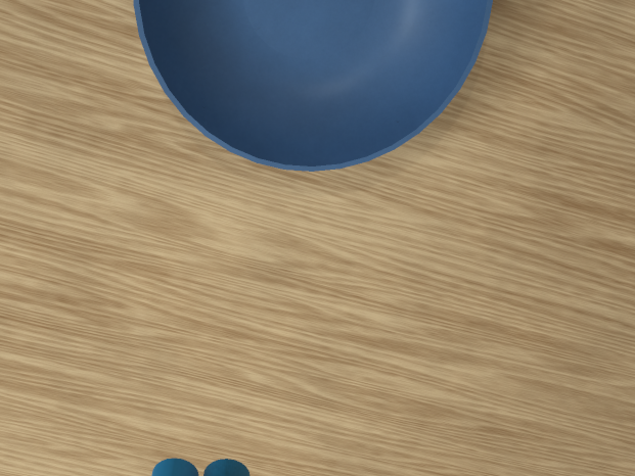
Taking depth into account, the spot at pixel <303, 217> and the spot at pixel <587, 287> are 20.7 cm apart.
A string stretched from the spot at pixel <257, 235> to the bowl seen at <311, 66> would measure 11.7 cm.
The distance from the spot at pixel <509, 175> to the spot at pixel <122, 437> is 34.1 cm.
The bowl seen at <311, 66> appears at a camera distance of 42.1 cm.
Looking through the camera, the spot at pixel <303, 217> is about 46.7 cm away.
